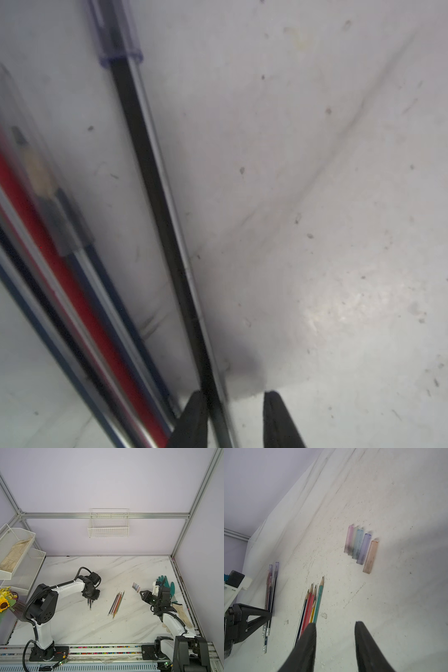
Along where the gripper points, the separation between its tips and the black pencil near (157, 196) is 1.5 cm.
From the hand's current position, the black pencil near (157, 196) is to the left.
